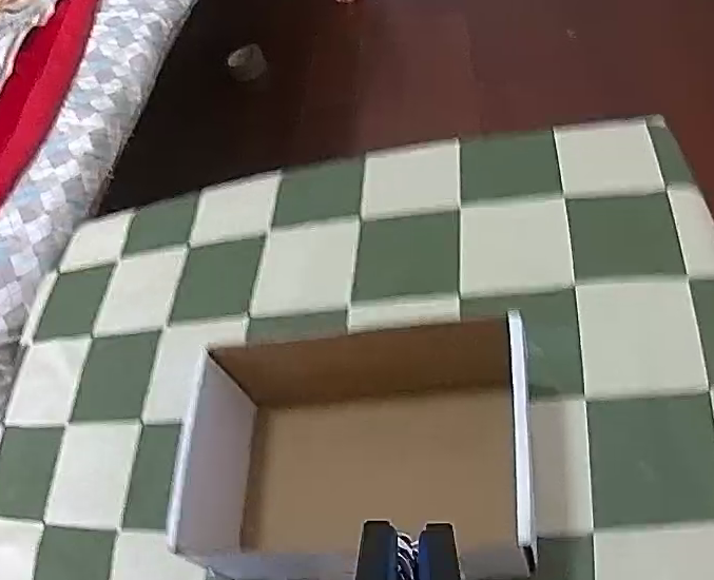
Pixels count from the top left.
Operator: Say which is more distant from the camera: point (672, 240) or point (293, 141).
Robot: point (293, 141)
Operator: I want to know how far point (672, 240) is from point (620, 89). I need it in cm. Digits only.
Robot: 88
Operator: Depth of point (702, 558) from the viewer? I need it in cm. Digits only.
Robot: 28
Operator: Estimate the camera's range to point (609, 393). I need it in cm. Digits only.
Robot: 35
